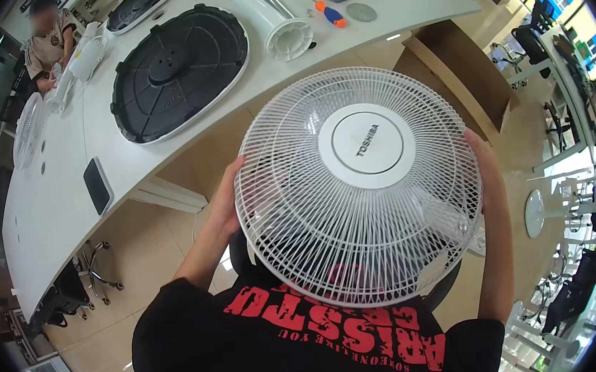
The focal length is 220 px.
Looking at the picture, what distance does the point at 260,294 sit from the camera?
0.841 ft

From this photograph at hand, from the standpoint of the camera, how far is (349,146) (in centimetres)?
28.3

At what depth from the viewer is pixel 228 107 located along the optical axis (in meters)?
0.410

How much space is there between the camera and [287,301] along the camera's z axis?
242 mm

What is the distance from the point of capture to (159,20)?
1.439 feet

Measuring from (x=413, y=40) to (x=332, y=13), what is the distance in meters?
0.548

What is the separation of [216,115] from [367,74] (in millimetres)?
305

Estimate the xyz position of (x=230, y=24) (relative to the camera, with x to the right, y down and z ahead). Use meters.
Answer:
(-0.162, -0.388, 0.405)

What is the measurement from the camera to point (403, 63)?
0.874m

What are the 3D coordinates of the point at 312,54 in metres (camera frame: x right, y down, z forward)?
(0.031, -0.283, 0.415)

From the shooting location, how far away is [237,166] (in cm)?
33.9

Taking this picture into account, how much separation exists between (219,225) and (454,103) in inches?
40.25

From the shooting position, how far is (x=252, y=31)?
0.428m

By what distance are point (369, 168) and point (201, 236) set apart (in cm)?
28.6

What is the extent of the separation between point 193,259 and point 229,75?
0.358 meters

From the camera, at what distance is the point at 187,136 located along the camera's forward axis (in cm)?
40.1

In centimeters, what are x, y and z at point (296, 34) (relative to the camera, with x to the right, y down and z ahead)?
(-0.2, -30.9, 37.3)
